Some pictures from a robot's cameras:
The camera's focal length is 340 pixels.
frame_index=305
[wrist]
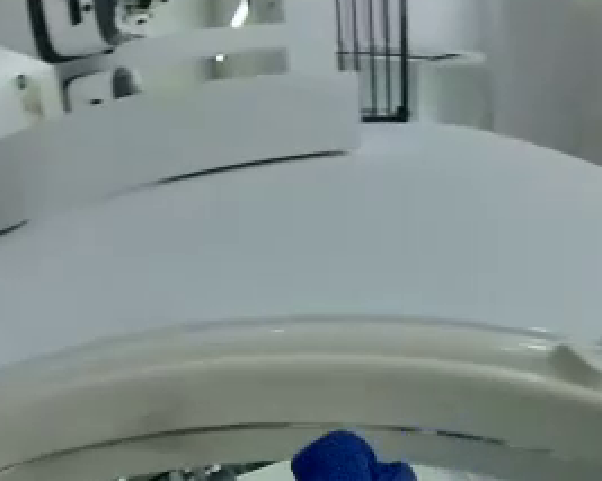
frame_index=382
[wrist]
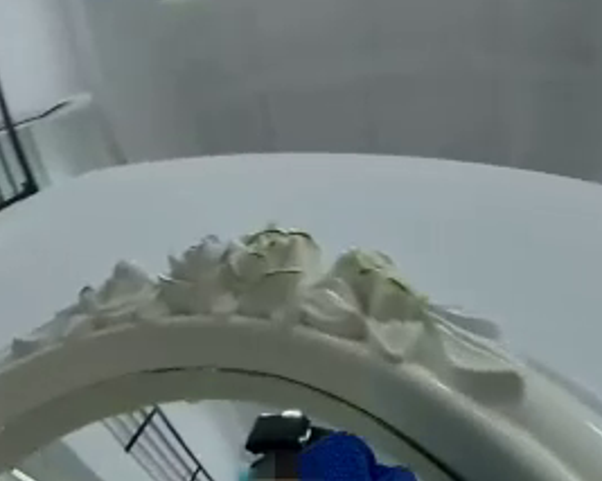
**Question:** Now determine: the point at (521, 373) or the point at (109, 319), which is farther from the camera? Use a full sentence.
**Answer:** Depth comparison of the point at (521, 373) and the point at (109, 319): the farther is the point at (109, 319).

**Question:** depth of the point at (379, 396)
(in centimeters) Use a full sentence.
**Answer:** The point at (379, 396) sits 13.0 centimeters from the camera.

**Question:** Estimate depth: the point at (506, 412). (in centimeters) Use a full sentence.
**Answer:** The picture puts the point at (506, 412) at a depth of 8.9 centimeters.

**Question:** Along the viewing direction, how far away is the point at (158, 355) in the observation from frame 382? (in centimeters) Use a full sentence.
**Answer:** From the lens, the point at (158, 355) in the observation from frame 382 is about 19.6 centimeters away.

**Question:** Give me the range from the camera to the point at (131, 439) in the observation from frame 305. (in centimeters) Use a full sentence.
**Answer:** The picture puts the point at (131, 439) in the observation from frame 305 at a depth of 14.9 centimeters.

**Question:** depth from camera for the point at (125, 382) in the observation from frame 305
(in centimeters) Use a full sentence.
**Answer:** The camera sees the point at (125, 382) in the observation from frame 305 at a depth of 14.4 centimeters.

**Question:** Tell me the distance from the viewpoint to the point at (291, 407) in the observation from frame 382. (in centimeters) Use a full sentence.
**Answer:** From where the picture was taken, the point at (291, 407) in the observation from frame 382 is about 17.3 centimeters away.

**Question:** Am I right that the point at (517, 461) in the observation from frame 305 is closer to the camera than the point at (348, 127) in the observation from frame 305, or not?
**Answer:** yes

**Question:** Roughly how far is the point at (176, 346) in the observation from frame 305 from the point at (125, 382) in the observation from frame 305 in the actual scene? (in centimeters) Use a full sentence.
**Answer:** Measured in 3D, the distance from the point at (176, 346) in the observation from frame 305 to the point at (125, 382) in the observation from frame 305 is 3.0 centimeters.

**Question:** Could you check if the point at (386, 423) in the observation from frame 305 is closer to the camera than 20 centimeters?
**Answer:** yes

